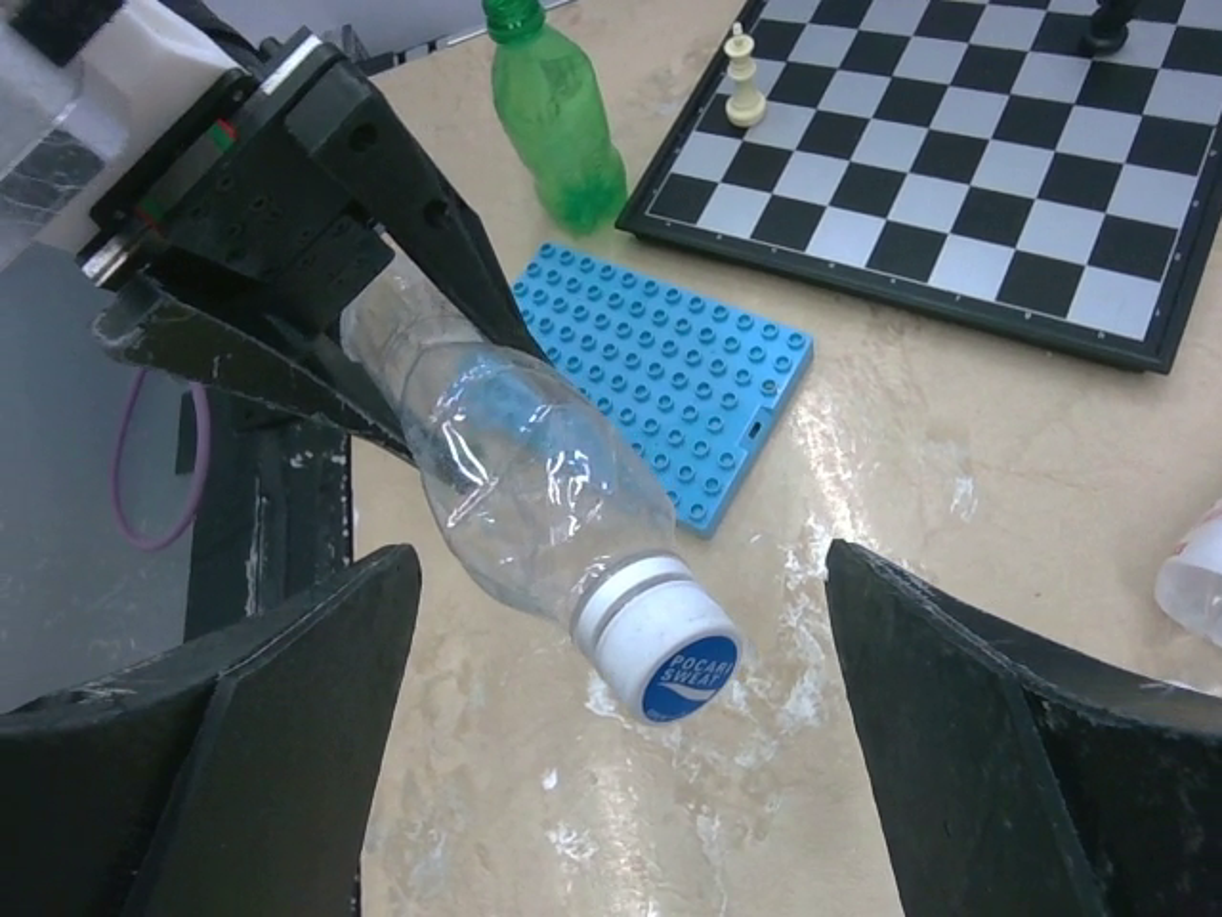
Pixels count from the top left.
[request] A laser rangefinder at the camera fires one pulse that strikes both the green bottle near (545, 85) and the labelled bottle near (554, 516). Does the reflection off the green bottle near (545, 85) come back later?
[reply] Yes
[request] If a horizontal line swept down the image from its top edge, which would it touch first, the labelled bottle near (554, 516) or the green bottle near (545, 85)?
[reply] The green bottle
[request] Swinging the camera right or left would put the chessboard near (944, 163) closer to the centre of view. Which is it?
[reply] Right
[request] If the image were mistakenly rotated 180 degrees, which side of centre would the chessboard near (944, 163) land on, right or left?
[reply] Left
